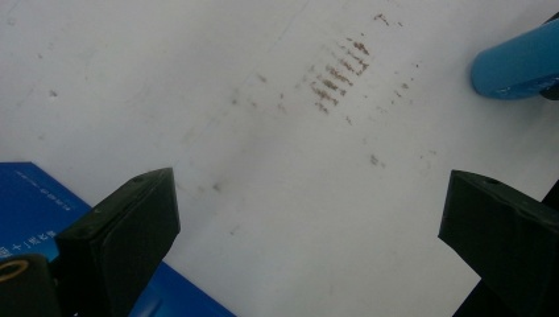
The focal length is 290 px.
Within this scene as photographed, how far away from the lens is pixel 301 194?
25.8cm

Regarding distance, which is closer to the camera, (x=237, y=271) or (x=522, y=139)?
(x=237, y=271)

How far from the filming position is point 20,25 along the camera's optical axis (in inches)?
9.04

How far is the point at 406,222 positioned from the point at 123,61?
0.291 meters

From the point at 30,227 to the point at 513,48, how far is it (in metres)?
0.367

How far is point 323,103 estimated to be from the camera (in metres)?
0.258

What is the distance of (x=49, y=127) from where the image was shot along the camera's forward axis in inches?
9.23

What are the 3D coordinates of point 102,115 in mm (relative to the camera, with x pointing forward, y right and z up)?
(238, -149, 36)

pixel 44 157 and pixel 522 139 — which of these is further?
pixel 522 139

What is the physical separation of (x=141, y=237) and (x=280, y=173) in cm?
18.6

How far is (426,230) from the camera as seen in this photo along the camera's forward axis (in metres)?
0.273

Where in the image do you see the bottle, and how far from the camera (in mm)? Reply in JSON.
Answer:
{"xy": [518, 68], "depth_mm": 223}

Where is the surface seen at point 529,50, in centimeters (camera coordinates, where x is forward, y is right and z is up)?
(21.3, 18.7, 8.1)

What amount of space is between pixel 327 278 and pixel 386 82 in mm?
188

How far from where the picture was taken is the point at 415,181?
0.270 m

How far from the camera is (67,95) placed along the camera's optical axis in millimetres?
235

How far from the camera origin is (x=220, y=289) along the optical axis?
9.98 inches

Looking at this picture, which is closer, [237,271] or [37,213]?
[37,213]
